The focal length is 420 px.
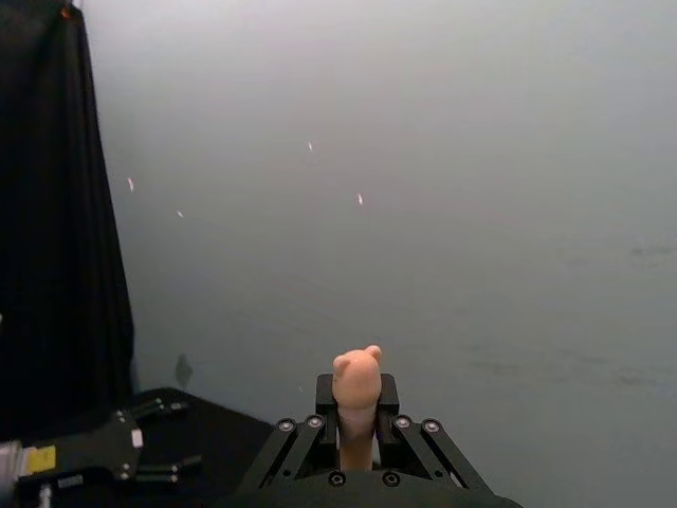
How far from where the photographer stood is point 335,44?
546mm

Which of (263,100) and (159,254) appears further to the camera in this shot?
(159,254)

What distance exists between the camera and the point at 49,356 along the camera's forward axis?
90.7 centimetres

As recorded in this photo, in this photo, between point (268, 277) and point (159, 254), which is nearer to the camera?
point (268, 277)

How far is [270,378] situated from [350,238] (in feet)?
0.970

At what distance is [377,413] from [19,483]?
1.218 ft

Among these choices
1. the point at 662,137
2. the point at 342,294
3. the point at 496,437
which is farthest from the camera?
the point at 342,294

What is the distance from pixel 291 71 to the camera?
0.598 m

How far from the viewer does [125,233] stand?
0.955m

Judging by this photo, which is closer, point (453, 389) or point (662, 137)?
point (662, 137)

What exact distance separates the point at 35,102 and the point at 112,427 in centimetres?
81.8

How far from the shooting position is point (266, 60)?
0.627 meters

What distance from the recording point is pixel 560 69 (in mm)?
391

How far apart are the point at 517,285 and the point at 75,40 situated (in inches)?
41.79

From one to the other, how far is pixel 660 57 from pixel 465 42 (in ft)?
0.575

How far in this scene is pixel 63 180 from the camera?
36.76 inches

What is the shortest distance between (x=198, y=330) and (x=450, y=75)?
2.092 feet

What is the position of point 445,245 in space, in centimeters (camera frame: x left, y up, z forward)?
(-12.7, 1.1, 48.2)

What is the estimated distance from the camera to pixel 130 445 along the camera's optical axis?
0.394 m

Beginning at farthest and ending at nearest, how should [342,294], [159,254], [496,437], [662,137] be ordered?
1. [159,254]
2. [342,294]
3. [496,437]
4. [662,137]

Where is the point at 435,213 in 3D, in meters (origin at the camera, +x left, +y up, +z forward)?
(-0.116, 0.048, 0.486)

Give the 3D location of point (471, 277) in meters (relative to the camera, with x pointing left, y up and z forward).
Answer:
(-0.152, -0.026, 0.468)

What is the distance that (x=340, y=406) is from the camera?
142 mm
